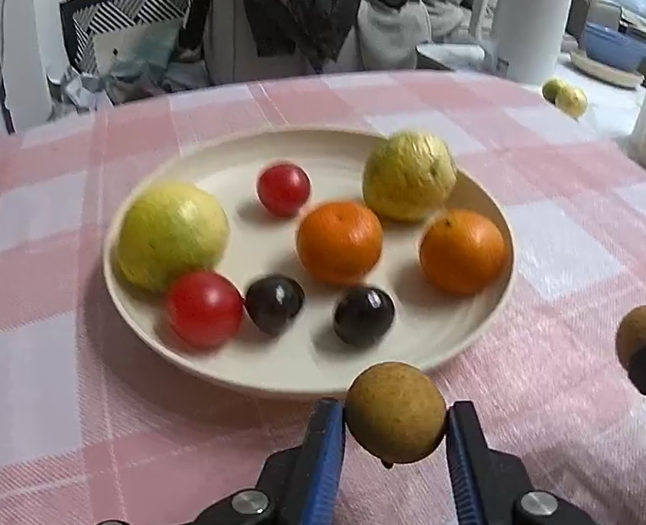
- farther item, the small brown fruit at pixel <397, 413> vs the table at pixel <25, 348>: The table.
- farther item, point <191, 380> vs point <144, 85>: Point <144, 85>.
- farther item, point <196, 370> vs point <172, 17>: Point <172, 17>.
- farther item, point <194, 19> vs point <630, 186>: Point <194, 19>.
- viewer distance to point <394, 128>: 365 millimetres.
